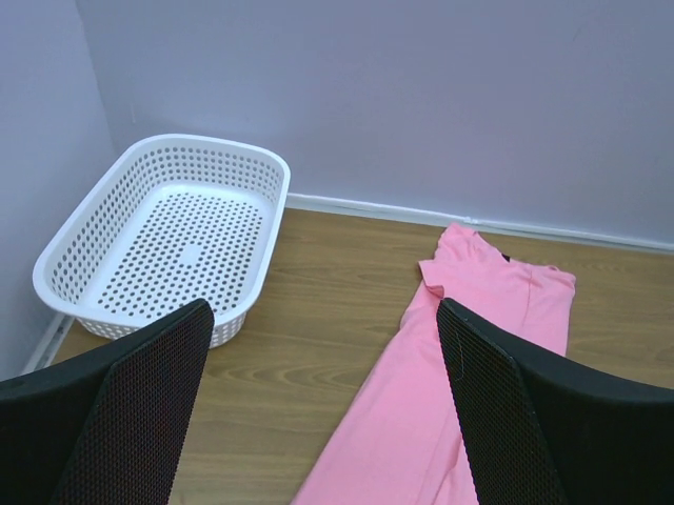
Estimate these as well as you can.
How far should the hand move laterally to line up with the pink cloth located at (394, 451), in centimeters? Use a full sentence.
Relative to the jaws, the side-to-side position of the pink cloth located at (394, 451) is 6.4 cm right.
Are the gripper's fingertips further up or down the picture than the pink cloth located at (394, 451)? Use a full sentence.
In the picture, the gripper's fingertips appear further up.
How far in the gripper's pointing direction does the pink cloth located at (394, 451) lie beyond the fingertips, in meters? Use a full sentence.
The forward distance from the fingertips along the gripper's pointing direction to the pink cloth located at (394, 451) is 0.034 m.
